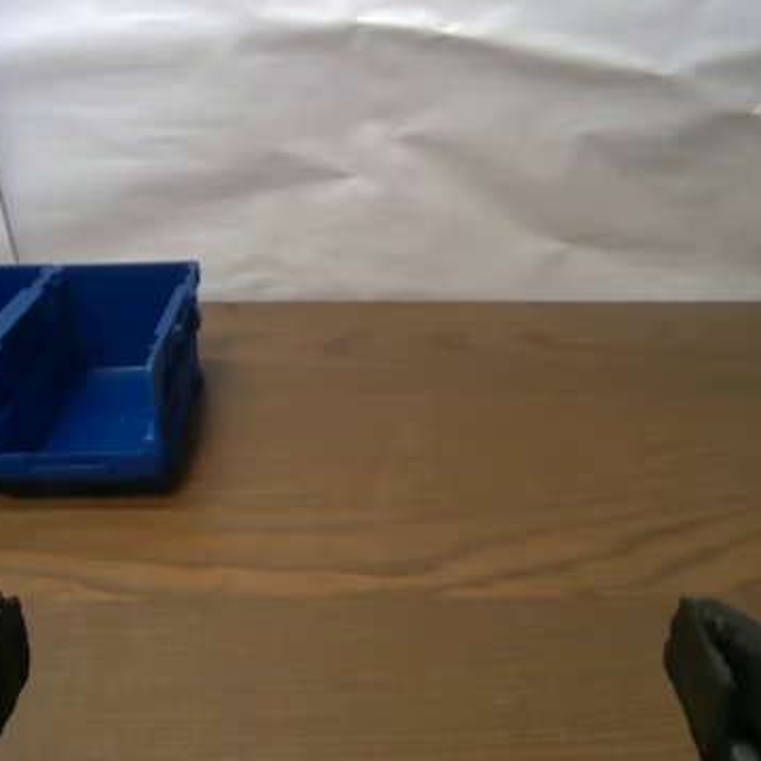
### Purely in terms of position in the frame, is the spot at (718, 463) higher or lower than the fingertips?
higher

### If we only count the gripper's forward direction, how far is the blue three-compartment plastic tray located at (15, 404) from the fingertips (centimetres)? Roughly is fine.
26 cm

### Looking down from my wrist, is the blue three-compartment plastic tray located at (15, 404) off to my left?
yes

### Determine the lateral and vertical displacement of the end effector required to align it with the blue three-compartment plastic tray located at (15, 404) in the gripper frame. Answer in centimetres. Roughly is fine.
left: 20 cm, down: 12 cm

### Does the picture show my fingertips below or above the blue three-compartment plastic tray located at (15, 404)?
below

